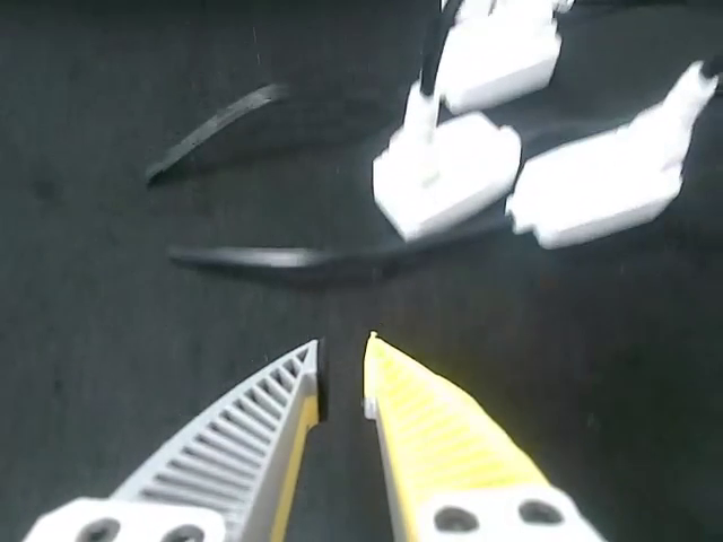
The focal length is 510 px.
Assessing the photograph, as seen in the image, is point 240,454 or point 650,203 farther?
point 650,203

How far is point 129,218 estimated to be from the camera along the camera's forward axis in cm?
19.5

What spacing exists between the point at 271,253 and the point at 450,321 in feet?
0.223

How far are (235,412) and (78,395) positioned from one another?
3.81 inches

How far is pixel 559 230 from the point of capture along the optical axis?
0.177m

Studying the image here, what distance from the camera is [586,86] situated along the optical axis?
0.721 ft

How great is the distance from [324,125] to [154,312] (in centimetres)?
10.0

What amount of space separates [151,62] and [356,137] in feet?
0.331

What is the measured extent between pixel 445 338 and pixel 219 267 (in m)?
0.084

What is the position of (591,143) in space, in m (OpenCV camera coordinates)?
(0.087, -0.043, 0.185)

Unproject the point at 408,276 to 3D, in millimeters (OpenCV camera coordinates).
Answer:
(21, 4, 183)

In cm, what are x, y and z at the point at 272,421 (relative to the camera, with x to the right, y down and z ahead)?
(-1.5, 3.0, 9.8)

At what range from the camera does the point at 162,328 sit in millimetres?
176

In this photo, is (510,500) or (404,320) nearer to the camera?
(510,500)

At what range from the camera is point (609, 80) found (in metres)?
0.221

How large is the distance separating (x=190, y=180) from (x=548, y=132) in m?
0.145

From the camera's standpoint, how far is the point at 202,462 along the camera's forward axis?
3.38 inches

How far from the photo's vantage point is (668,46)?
0.229 meters

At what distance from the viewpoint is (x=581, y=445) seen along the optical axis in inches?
6.22

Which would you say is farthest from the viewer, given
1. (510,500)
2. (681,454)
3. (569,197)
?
(569,197)

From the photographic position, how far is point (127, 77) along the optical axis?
227 mm

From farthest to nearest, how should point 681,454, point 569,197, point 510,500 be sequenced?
1. point 569,197
2. point 681,454
3. point 510,500

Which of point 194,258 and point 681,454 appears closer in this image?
point 681,454
